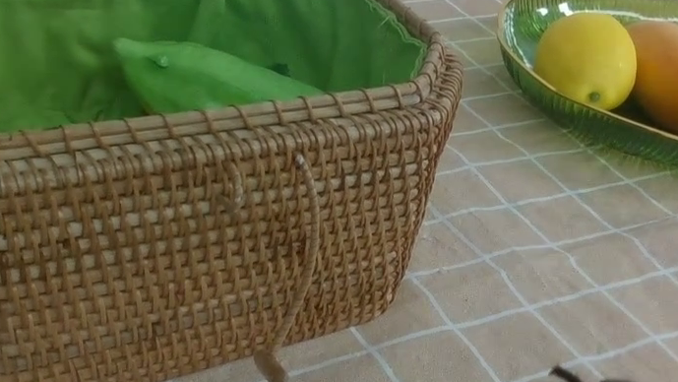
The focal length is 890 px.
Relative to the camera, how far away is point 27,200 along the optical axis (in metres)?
0.294

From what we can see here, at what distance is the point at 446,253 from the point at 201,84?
0.584ft

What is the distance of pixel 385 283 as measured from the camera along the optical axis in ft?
1.419

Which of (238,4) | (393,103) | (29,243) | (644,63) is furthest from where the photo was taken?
(644,63)

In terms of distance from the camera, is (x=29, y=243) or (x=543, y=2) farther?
(x=543, y=2)

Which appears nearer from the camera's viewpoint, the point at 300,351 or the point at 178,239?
the point at 178,239

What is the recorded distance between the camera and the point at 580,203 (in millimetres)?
591

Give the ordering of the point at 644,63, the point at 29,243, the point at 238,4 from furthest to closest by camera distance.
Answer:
1. the point at 644,63
2. the point at 238,4
3. the point at 29,243

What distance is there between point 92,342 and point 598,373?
253mm

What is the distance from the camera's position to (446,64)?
0.420m

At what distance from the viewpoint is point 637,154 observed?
0.618m

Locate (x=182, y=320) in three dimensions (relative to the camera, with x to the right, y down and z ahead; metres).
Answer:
(-0.065, 0.054, 0.366)

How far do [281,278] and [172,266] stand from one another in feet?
0.184

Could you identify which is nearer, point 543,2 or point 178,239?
point 178,239

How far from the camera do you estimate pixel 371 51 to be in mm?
452

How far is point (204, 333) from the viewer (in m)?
0.379

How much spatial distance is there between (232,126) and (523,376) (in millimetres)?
206

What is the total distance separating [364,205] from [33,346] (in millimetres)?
148

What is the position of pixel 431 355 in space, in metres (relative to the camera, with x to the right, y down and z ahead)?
(0.045, 0.081, 0.441)

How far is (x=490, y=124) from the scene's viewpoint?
0.659 m

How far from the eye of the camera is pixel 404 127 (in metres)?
0.372

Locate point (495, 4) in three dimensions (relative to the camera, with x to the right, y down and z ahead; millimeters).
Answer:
(142, -171, 845)

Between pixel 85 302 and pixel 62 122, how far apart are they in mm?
151
